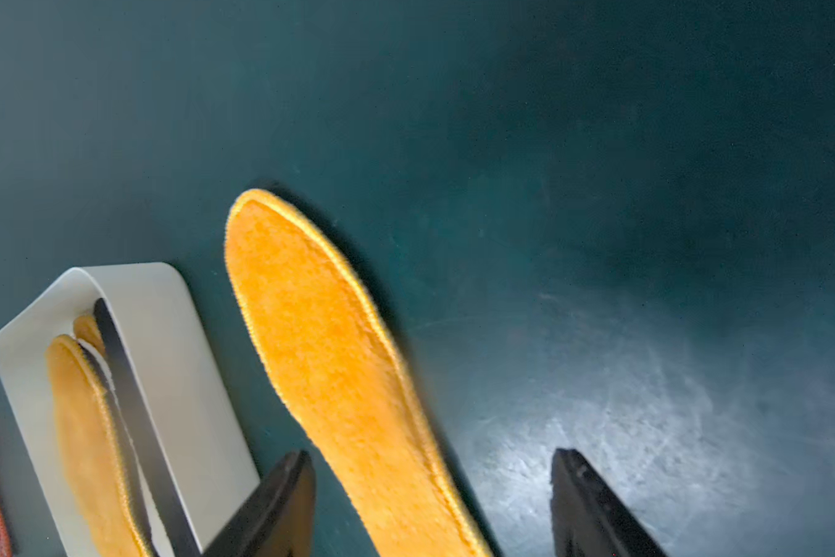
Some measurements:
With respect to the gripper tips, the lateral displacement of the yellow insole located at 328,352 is 3.9 centimetres left.
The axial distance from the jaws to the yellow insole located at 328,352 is 7.8 centimetres.
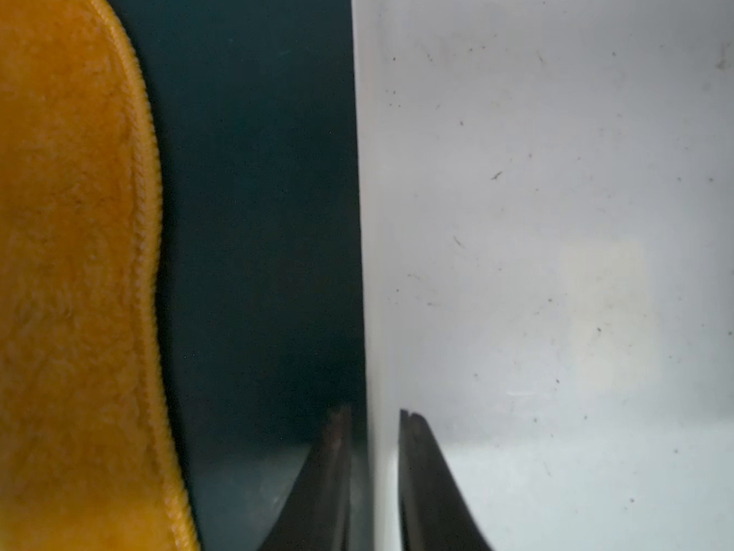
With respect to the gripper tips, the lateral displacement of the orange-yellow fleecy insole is 11.3 centimetres left.
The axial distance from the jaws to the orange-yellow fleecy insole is 5.0 centimetres.
